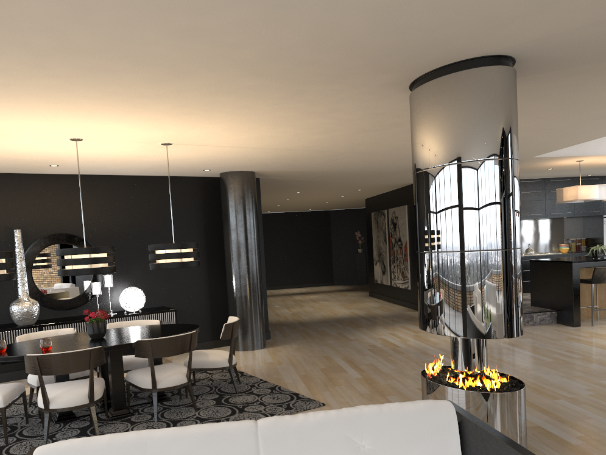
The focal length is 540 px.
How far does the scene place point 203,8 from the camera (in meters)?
2.67

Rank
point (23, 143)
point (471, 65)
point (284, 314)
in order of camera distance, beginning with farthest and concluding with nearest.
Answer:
point (284, 314) > point (23, 143) > point (471, 65)

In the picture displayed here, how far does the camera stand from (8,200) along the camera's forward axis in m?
7.14

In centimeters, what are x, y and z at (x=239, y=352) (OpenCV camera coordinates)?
(-97, 190, 802)

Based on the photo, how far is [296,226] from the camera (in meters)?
19.4

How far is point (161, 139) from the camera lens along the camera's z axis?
5600mm

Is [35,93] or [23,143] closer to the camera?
[35,93]

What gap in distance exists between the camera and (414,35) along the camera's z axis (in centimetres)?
315

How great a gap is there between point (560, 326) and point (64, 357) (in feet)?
24.8

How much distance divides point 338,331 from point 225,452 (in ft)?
23.8

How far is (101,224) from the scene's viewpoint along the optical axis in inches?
305

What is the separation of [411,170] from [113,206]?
488 cm

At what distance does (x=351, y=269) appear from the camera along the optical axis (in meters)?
19.4

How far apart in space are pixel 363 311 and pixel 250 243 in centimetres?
463

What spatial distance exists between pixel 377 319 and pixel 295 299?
4.93m

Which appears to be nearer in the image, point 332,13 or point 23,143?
point 332,13

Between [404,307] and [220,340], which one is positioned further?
[404,307]

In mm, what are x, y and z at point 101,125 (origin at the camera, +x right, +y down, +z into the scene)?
(-1778, -892, 4859)

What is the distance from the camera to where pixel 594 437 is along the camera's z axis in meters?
3.96

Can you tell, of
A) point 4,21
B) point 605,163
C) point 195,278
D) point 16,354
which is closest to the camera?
point 4,21

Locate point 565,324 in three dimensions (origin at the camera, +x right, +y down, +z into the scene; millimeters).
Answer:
(4351, 1607, 8780)

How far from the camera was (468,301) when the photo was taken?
3.60 metres

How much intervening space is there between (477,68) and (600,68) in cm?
110
